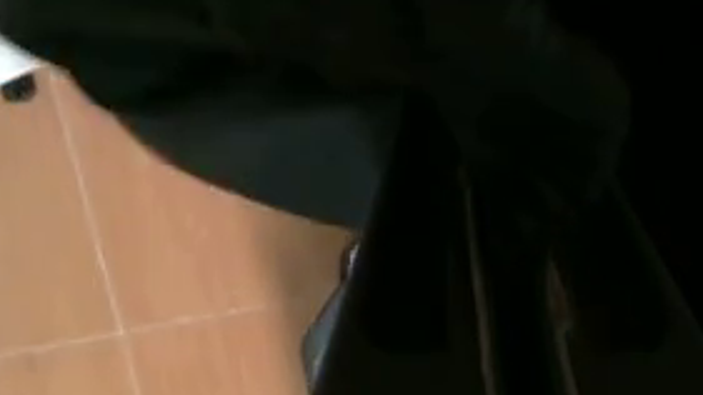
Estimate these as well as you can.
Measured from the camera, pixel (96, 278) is 4.4 ft away.
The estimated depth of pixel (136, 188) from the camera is 4.3 ft.
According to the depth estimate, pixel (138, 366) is 4.5 ft from the camera.
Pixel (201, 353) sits 4.4 ft from the camera.
